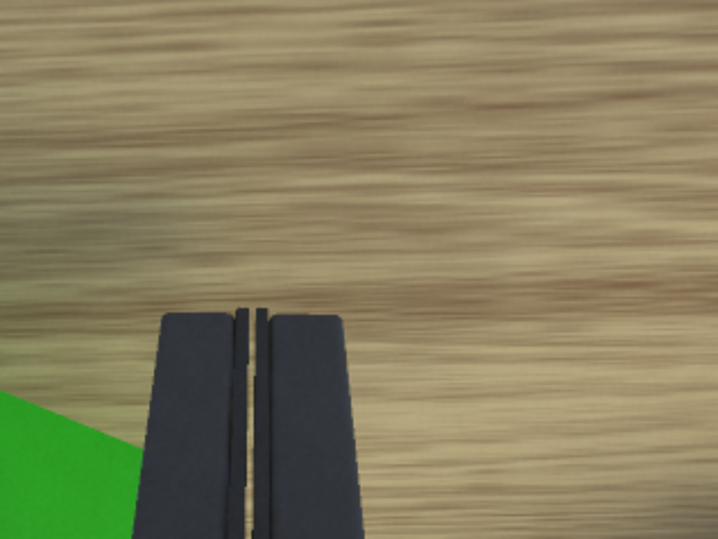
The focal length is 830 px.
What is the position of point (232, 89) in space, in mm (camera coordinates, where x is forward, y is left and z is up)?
(125, 19, 28)

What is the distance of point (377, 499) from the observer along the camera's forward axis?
7.88 inches

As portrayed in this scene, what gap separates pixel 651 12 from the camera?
0.407ft

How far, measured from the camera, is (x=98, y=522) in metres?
0.16

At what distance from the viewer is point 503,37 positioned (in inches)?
4.89

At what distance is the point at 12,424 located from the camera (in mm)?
163

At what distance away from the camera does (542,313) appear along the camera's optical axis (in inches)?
6.42

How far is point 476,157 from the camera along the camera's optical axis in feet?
0.45

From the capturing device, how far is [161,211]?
5.49 inches

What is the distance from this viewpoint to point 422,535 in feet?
0.69
